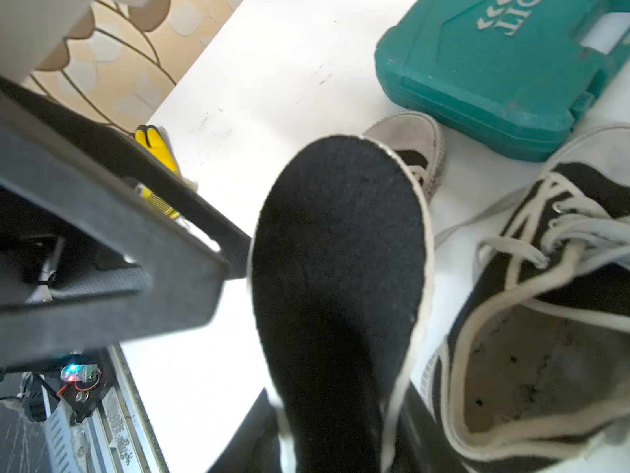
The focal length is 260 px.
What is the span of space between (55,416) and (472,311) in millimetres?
518

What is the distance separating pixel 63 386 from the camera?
36.8 centimetres

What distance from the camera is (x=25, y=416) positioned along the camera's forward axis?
38.5 centimetres

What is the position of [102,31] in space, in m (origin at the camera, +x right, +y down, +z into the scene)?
(-0.381, -0.344, 0.494)

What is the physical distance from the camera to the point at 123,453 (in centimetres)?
31.0

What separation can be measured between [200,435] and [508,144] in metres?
0.387

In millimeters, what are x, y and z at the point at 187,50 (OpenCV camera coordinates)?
(-274, -376, 585)

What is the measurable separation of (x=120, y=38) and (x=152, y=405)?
1.935 feet

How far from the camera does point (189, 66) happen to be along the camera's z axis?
1.964 ft

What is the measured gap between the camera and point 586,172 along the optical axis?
0.572 ft

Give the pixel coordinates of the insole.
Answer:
(336, 254)

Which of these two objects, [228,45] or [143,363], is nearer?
[143,363]

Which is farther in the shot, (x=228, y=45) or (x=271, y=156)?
(x=228, y=45)

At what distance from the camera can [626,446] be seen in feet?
0.505

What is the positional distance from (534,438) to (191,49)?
0.761 metres

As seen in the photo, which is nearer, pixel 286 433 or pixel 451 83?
pixel 286 433

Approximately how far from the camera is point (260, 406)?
2.91 inches

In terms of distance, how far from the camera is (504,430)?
0.127 metres

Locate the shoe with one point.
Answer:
(552,368)
